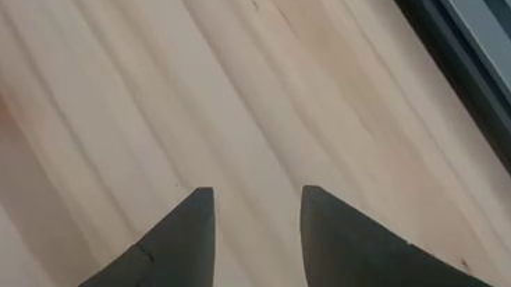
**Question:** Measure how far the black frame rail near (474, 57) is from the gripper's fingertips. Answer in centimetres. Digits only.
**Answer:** 24.8

